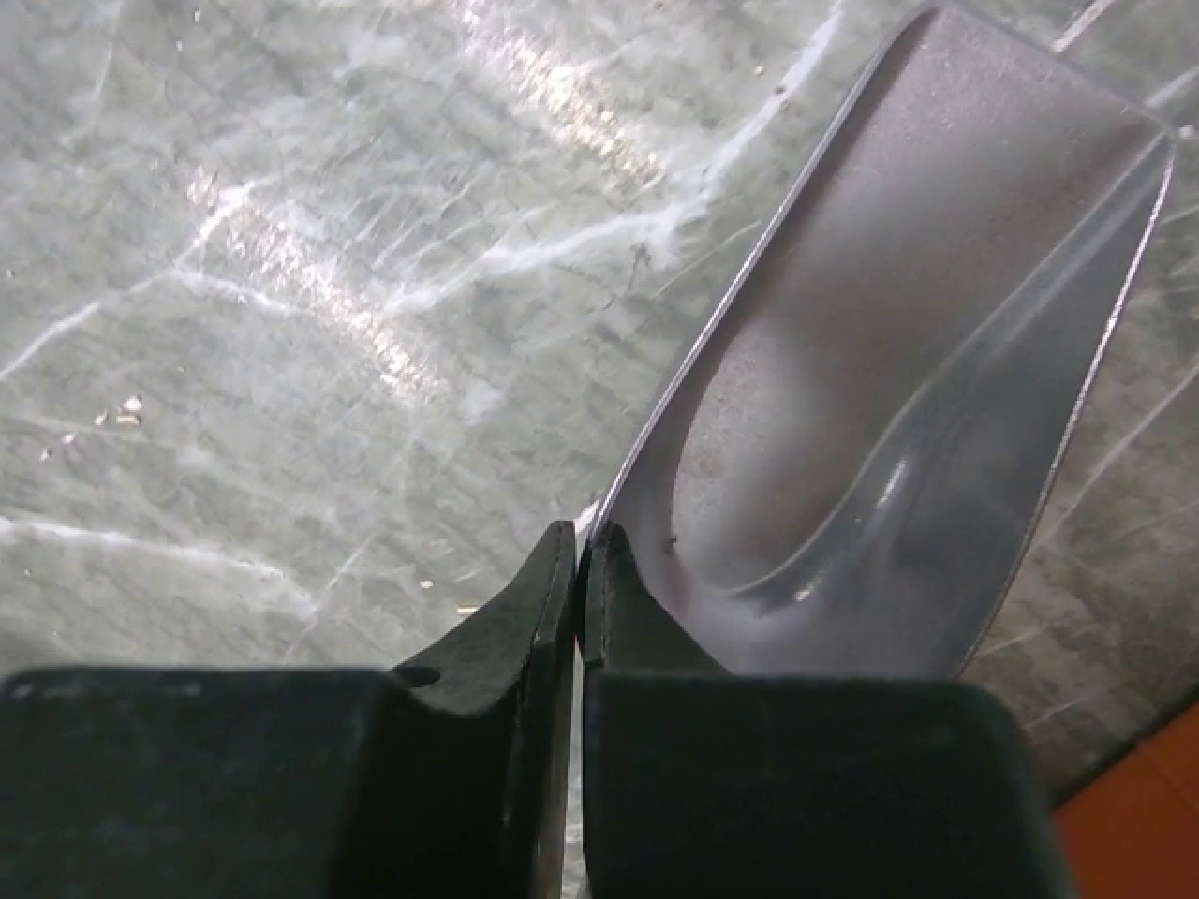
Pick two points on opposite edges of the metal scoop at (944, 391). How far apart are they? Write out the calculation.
Physical size ≈ 7.8 cm
Opposite edges: (739, 278), (1060, 456)
Size in the image = √((1060 - 739)² + (456 - 278)²) = 367 px
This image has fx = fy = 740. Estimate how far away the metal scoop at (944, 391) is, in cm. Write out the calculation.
Depth = focal length · physical size / size in the image = 740 · 7.8 / 367 = 15.7 cm
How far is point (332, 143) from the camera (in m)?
0.159
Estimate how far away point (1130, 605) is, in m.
0.177
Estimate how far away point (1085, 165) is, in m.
0.142
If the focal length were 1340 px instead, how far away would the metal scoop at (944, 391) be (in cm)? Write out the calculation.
Depth = focal length · physical size / size in the image = 1340 · 7.8 / 367 = 28.5 cm
